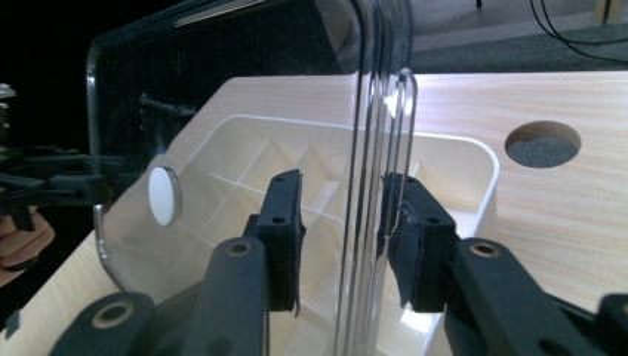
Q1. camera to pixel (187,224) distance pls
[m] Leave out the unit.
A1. 0.245

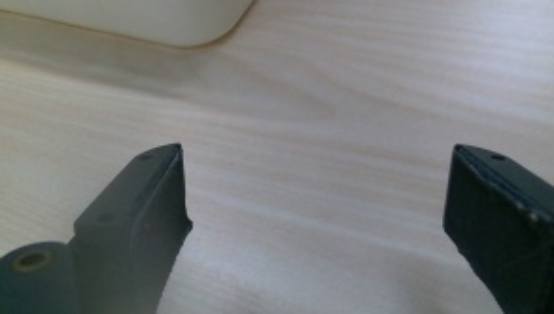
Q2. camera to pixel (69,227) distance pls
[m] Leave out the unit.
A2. 0.148

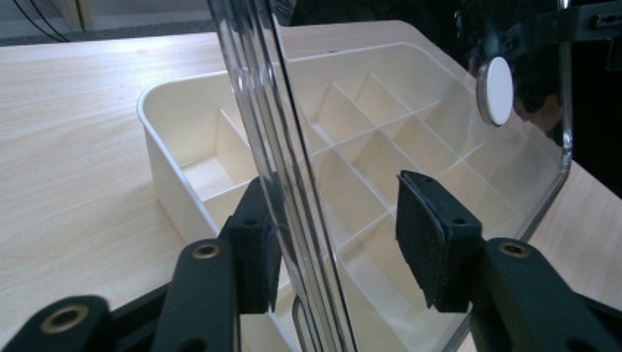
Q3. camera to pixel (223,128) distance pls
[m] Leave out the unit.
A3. 0.227

